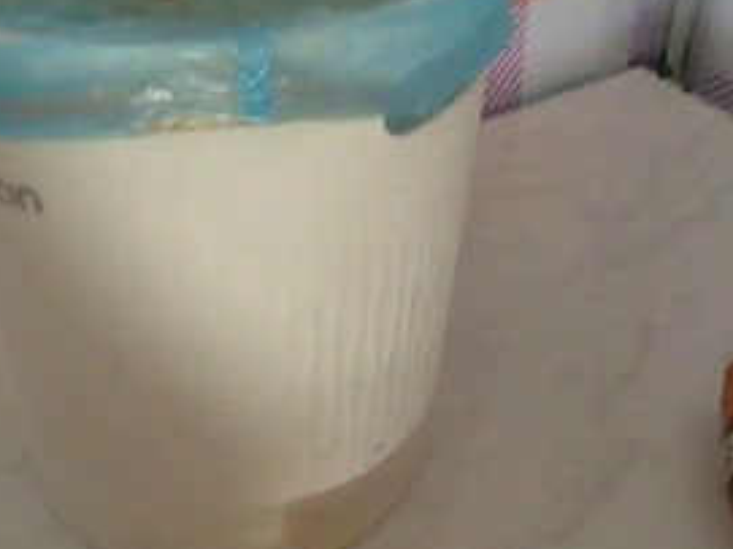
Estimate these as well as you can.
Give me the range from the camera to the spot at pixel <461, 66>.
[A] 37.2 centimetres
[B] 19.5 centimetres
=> A
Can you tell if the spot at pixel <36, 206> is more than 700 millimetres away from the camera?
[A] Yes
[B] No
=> B
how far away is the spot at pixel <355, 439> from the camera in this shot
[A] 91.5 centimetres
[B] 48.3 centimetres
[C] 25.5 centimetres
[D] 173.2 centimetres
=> B
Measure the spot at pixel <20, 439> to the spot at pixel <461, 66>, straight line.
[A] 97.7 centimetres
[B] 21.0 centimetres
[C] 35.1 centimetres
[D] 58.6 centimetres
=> C
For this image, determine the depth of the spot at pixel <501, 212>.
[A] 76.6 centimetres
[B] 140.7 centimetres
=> A
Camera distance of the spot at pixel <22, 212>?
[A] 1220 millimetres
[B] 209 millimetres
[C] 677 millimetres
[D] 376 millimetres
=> D
